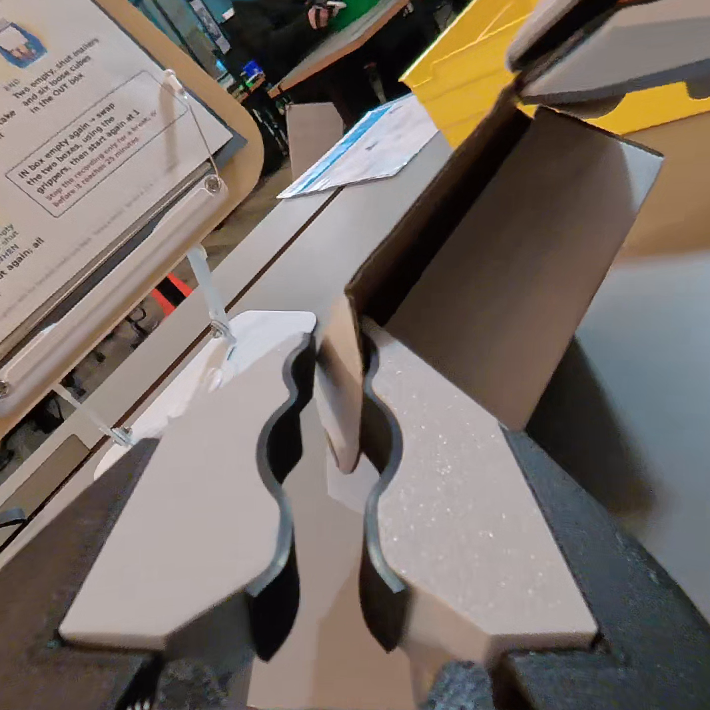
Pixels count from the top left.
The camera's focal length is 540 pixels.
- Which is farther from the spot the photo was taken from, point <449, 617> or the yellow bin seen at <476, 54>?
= yellow bin seen at <476, 54>
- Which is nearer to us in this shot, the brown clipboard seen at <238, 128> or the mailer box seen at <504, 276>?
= mailer box
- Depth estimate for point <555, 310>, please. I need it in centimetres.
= 16.1
